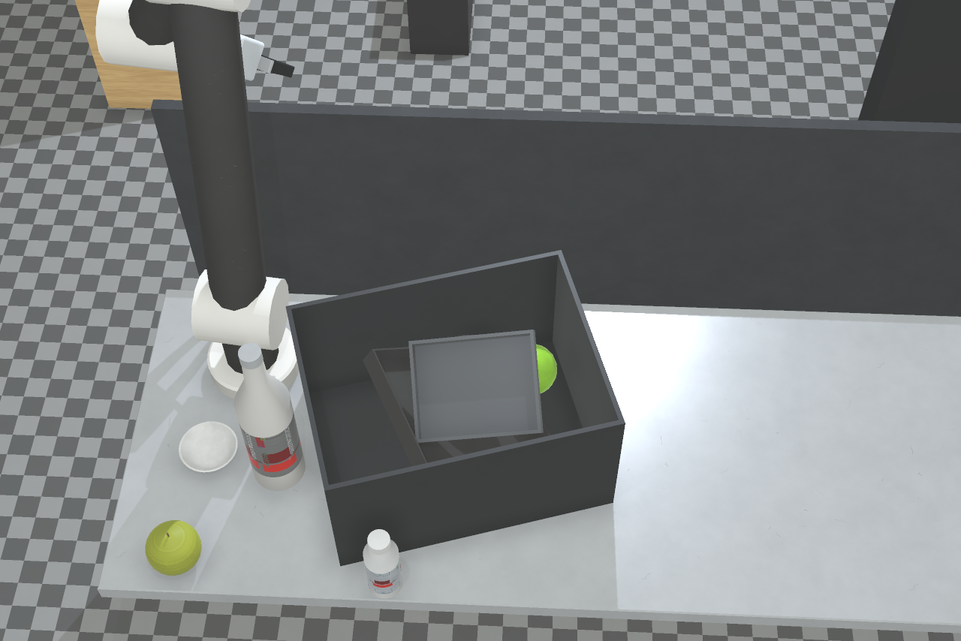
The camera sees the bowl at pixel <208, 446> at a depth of 2.00 m.
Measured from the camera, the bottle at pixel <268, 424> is 1.81 m away.
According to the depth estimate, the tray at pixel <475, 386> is 1.82 m from the camera.
